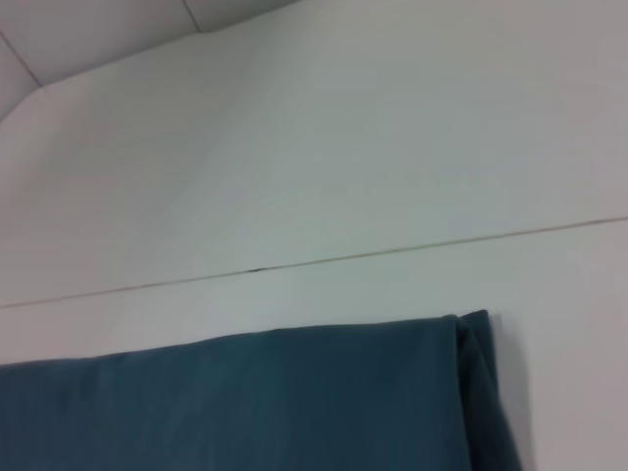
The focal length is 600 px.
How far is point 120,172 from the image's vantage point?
735 mm

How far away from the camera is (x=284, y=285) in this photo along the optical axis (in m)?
0.46

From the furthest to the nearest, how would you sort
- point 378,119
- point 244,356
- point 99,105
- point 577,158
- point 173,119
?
point 99,105, point 173,119, point 378,119, point 577,158, point 244,356

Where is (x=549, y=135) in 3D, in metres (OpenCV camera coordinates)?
(0.180, -0.076, 0.460)

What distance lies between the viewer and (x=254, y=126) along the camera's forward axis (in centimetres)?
67.9

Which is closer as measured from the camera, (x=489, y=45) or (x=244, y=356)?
(x=244, y=356)

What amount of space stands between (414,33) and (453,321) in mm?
462

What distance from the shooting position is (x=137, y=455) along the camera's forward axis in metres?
0.38

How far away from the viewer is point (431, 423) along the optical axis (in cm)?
28.7

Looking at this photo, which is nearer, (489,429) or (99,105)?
(489,429)

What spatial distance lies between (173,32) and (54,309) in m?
0.63

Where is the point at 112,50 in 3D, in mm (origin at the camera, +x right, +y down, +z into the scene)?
(-364, -334, 1095)

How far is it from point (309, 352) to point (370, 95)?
352 millimetres

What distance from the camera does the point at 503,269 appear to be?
0.38m

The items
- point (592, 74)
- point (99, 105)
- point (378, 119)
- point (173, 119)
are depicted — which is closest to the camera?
point (592, 74)

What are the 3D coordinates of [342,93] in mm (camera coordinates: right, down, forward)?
(31, -155, 654)

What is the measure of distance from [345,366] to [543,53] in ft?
1.22

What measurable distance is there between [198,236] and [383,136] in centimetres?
19.5

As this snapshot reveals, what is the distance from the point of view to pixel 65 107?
3.366 ft

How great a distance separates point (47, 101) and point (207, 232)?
0.71m

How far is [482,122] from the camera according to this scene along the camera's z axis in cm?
50.6

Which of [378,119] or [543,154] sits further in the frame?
[378,119]

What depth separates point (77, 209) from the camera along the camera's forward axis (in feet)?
2.31
